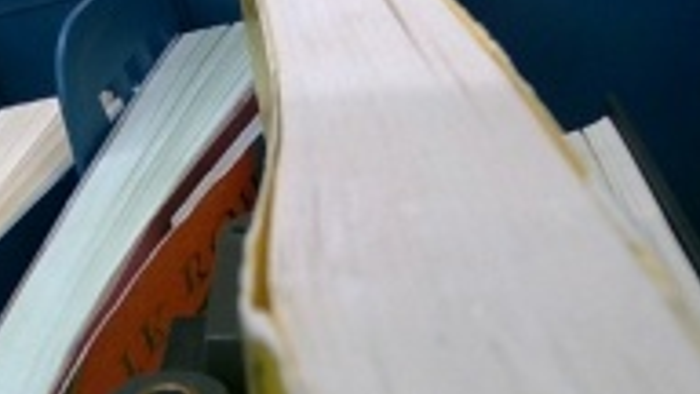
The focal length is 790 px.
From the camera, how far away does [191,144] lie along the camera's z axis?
186mm

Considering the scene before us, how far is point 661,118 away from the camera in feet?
0.862

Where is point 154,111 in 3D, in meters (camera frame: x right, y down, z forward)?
(-0.052, -0.023, 0.207)

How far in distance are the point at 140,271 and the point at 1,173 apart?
2.78 inches

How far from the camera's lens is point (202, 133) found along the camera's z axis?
190 millimetres

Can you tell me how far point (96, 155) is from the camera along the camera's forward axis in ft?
0.631

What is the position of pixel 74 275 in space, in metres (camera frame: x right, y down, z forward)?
(-0.054, 0.015, 0.150)

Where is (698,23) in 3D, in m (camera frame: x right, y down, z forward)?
(0.102, -0.051, 0.244)

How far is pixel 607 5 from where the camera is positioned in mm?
245

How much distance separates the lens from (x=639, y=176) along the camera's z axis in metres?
0.190

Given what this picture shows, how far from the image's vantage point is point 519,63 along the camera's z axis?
0.258 metres

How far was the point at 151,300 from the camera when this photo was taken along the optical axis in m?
0.148

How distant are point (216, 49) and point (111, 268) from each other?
101mm

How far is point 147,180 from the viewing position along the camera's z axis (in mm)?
176

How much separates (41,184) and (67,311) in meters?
0.060
